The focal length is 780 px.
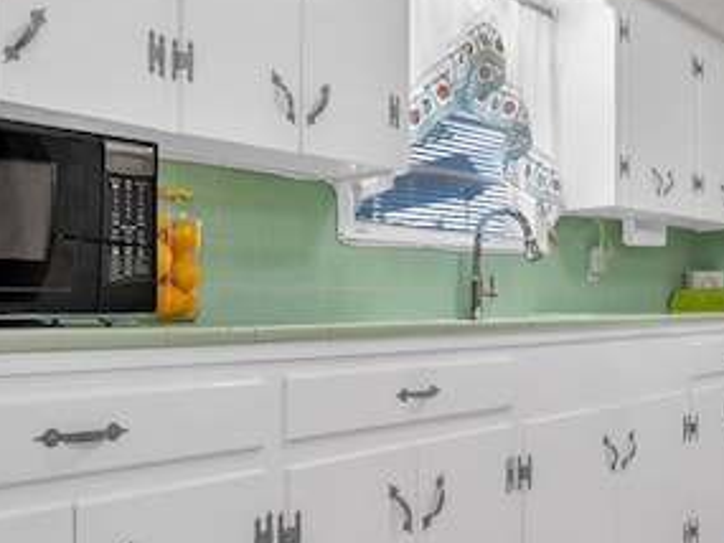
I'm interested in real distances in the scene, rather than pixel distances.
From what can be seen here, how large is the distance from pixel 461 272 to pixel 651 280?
1.29 metres

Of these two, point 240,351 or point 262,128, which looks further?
point 262,128

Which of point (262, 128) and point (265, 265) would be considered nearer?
point (262, 128)

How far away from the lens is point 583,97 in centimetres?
286

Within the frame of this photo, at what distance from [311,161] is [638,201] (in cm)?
144

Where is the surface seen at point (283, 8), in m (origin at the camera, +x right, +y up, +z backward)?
(-0.17, 0.58, -1.78)

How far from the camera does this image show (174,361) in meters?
1.29

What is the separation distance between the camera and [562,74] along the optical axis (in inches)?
116

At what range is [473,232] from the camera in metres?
2.66

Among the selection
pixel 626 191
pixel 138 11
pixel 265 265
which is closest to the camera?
pixel 138 11

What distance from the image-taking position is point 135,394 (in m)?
1.25

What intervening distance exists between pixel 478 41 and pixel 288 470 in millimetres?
1738

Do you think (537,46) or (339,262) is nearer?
(339,262)

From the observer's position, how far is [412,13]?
2.47 meters

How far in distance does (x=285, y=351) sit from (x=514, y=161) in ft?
5.27

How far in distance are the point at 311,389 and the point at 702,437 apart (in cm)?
164

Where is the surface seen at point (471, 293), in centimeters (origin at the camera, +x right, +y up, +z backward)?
(36, -7, -249)

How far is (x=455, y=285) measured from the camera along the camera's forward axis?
8.58 feet

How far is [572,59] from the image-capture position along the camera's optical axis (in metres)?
2.91

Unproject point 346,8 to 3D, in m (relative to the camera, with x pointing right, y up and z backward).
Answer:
(-0.03, 0.62, -1.89)

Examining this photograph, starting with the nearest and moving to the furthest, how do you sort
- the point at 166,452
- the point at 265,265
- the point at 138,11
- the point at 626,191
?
1. the point at 166,452
2. the point at 138,11
3. the point at 265,265
4. the point at 626,191

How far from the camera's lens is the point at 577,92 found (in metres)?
2.88

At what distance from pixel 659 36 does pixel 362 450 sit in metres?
2.21
